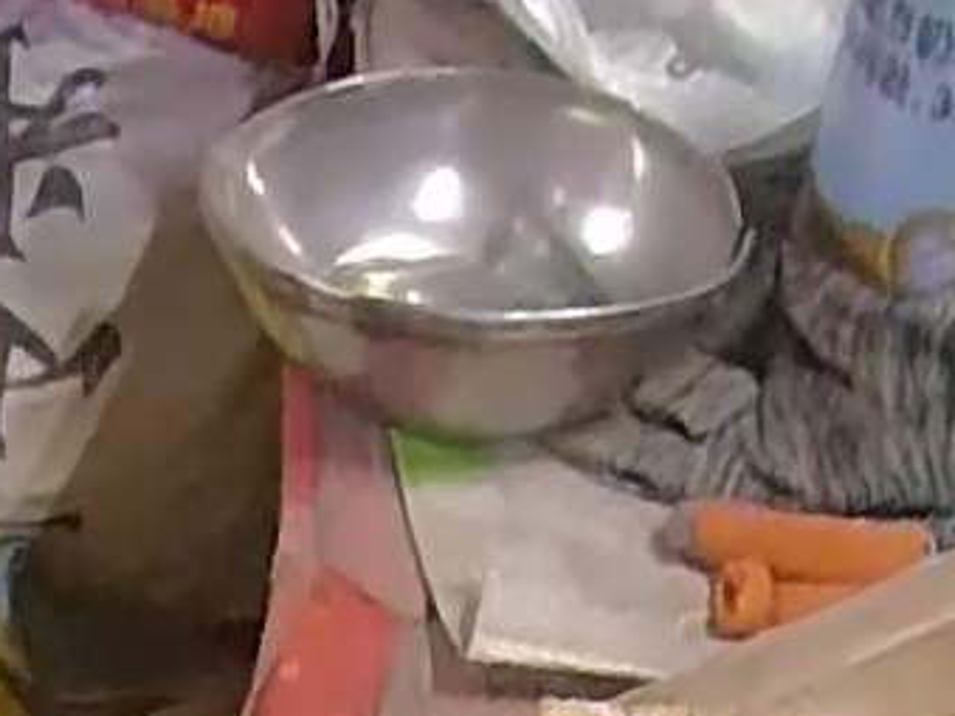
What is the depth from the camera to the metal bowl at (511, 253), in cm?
50.3
